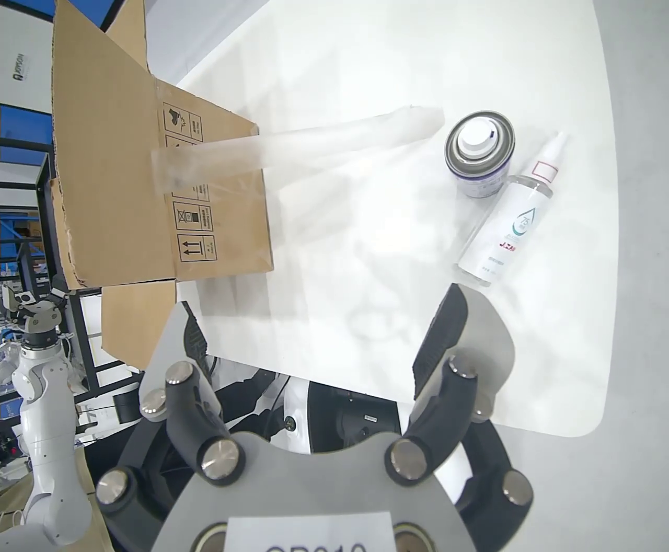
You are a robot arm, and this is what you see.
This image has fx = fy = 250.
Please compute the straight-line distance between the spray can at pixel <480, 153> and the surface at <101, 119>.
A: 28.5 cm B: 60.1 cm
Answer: A
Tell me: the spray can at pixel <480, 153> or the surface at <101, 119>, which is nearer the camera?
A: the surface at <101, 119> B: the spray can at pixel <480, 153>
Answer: B
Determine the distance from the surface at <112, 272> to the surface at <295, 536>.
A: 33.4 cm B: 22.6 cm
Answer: B
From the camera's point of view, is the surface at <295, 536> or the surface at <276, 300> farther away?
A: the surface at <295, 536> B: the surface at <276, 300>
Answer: B
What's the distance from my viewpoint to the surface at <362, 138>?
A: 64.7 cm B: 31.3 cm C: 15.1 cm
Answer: B
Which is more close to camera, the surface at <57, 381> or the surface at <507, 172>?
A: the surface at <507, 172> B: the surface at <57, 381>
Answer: A
